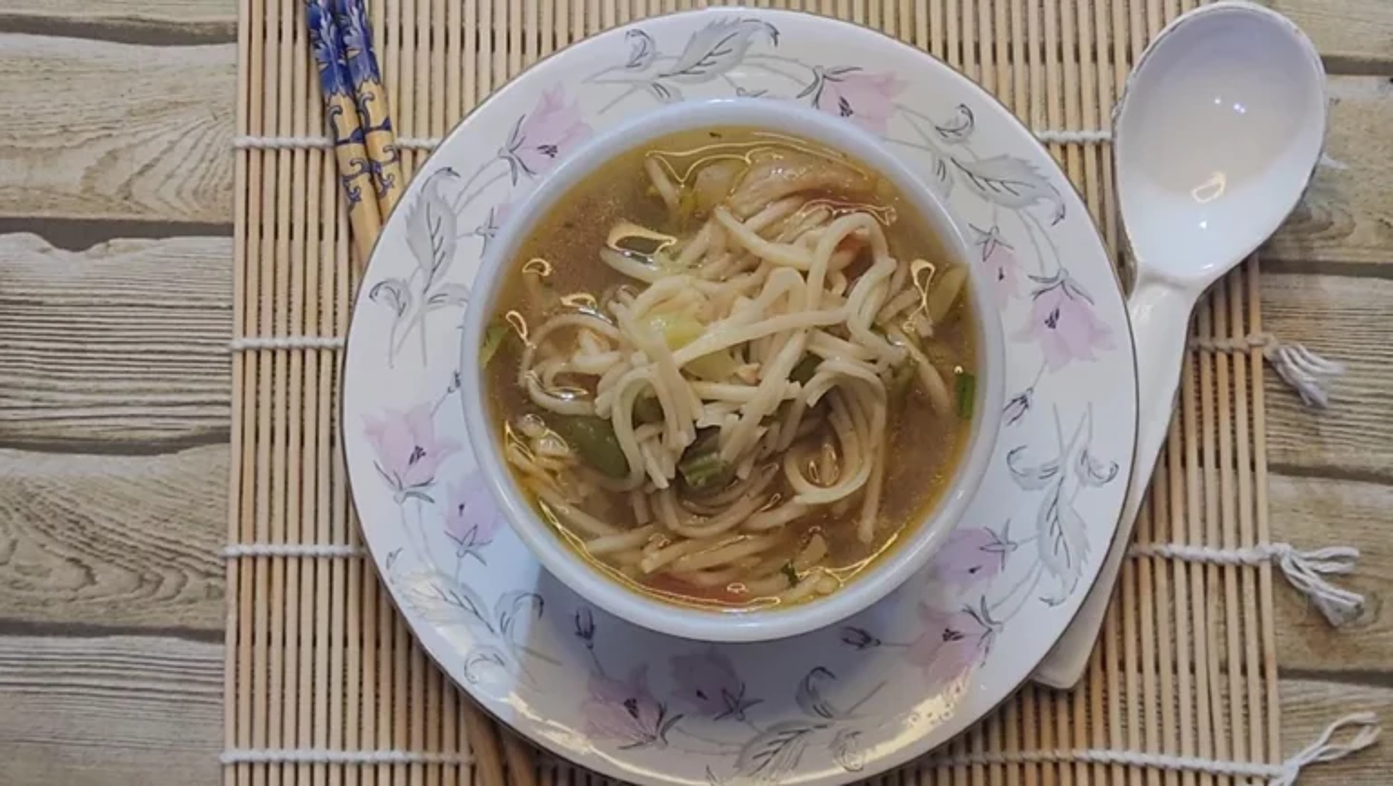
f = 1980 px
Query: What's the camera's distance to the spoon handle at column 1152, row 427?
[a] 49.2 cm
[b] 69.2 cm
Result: [a] 49.2 cm
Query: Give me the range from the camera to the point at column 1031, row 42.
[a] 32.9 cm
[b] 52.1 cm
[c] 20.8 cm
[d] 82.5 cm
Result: [b] 52.1 cm
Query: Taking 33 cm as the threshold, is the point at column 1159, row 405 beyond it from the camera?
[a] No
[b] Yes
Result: [b] Yes
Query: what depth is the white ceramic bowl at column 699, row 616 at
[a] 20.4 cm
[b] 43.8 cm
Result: [b] 43.8 cm
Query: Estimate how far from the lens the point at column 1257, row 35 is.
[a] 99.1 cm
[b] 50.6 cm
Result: [b] 50.6 cm
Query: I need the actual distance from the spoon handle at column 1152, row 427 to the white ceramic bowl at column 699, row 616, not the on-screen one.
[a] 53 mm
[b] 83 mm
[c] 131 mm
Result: [c] 131 mm
